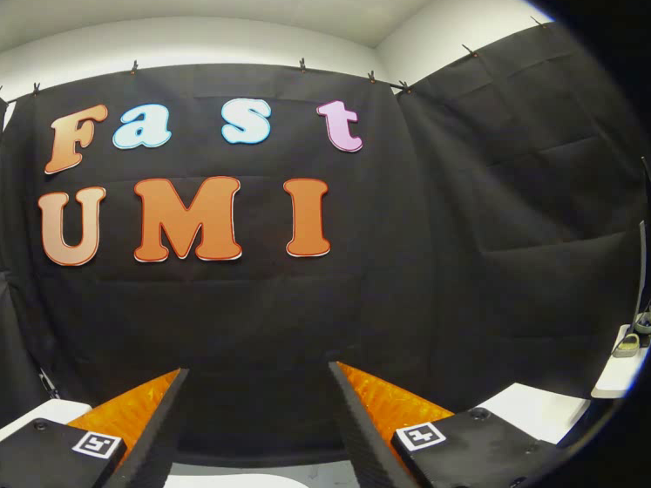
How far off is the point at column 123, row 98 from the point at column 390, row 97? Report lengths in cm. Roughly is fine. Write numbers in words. one hundred thirty-six centimetres
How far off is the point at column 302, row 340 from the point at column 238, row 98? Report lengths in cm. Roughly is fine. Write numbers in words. one hundred twenty centimetres
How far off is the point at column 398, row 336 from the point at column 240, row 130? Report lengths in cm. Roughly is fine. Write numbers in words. one hundred eighteen centimetres
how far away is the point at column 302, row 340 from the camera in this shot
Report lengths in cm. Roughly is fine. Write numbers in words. one hundred two centimetres
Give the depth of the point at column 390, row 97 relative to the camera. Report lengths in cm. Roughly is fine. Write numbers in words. one hundred thirty-six centimetres
